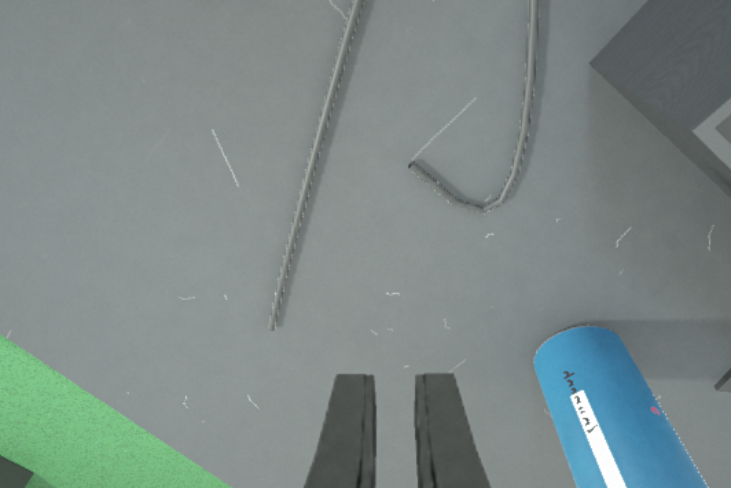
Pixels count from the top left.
the can left/right of gripper:
right
fingertip plane to the can (cm):
6.5
TCP approach distance the surface at (667, 175) (cm):
12.4
the surface at (335, 83) depth from viewpoint (cm):
17.3
the surface at (335, 83) L-R distance from jaws (cm):
left 2.2
